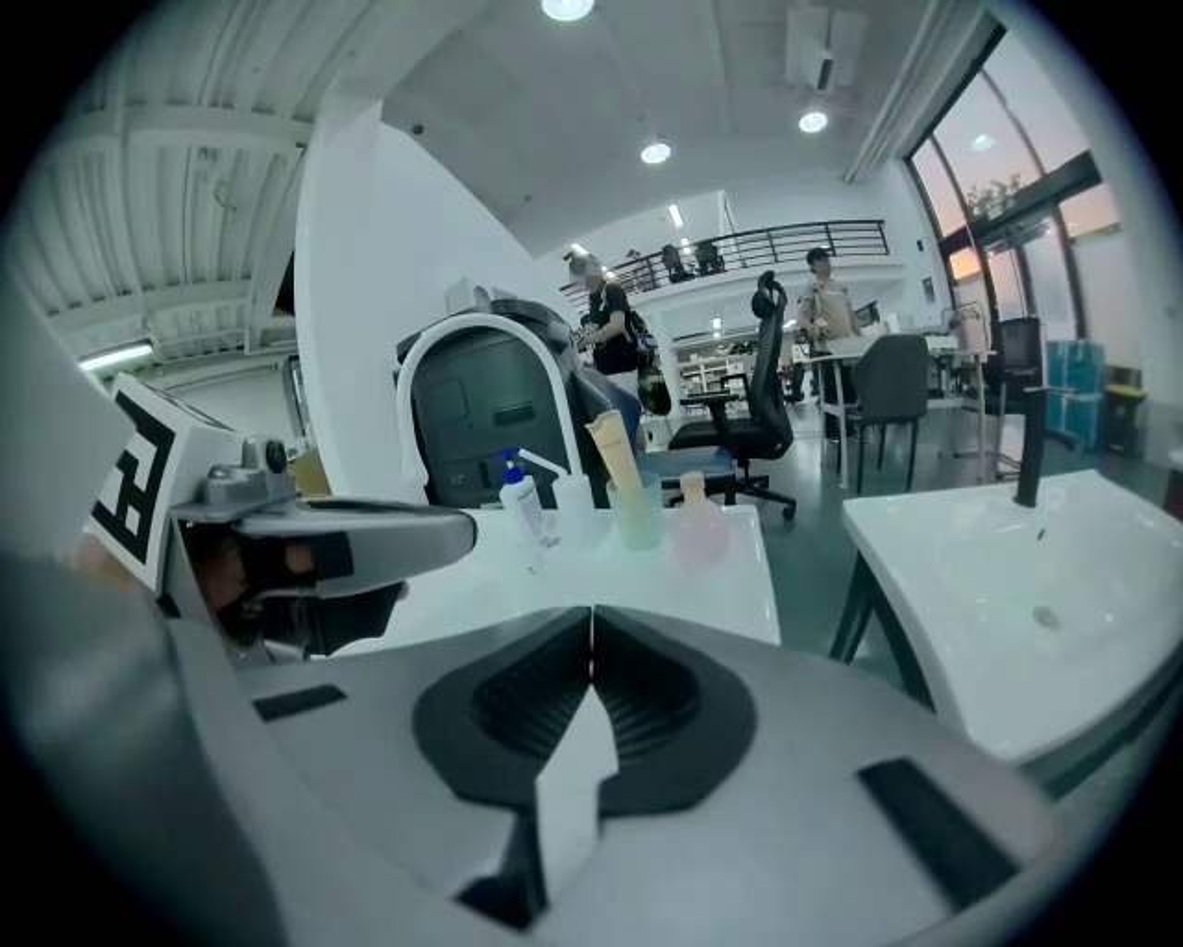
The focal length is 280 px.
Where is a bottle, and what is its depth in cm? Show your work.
Position in the image: (699, 528)
Edges: (675, 520), (725, 520)
Span in pixels = 725 − 675 = 50 px
Physical span ≈ 6.2 cm
Distance from the camera = focal length × physical span / span in pixels = 280 × 6.2 / 50 = 34.7 cm
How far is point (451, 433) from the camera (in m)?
0.81
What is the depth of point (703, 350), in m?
4.90
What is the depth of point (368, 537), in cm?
8.6
